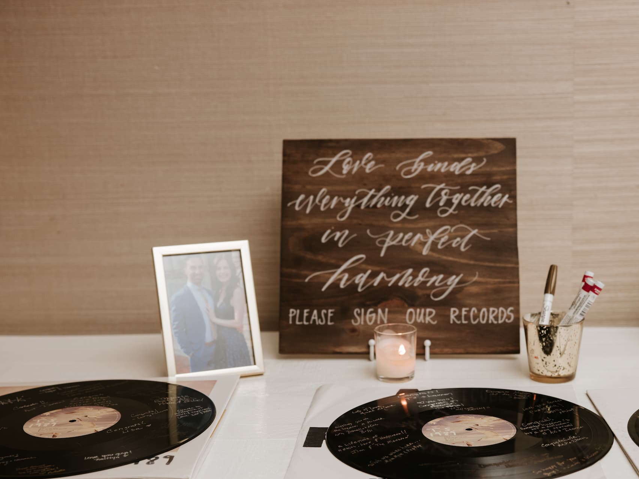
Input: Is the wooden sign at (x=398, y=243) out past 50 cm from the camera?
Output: yes
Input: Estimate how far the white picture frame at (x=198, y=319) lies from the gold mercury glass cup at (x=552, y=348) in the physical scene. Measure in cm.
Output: approx. 43.6 cm
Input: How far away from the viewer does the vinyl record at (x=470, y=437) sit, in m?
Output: approx. 0.911 m
